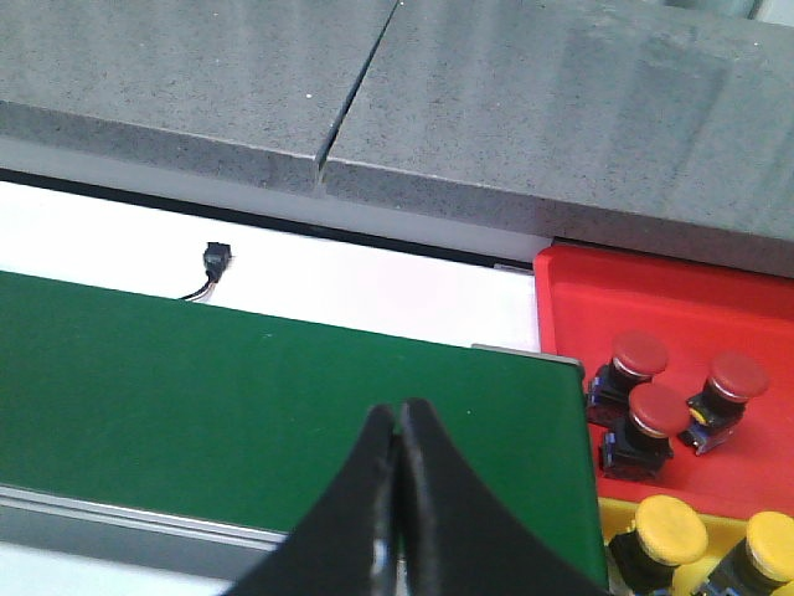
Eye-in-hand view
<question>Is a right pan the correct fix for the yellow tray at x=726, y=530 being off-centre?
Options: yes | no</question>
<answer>yes</answer>
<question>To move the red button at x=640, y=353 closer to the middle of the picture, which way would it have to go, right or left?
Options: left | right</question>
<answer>left</answer>
